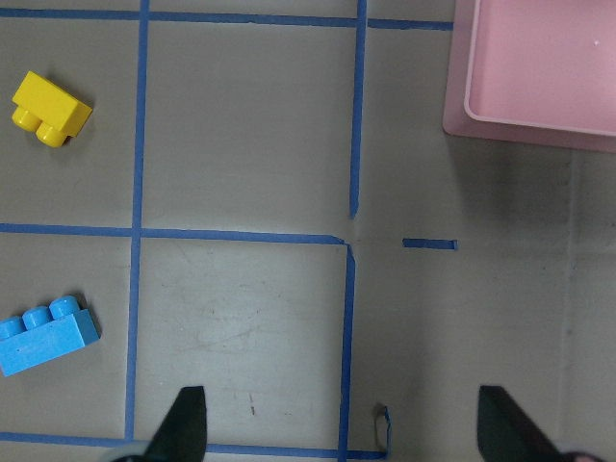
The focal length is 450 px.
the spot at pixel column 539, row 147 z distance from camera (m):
0.492
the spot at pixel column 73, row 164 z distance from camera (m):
0.500
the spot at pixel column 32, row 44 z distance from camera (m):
0.498
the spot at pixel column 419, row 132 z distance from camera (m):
0.493
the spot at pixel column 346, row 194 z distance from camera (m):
0.496
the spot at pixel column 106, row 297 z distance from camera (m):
0.502
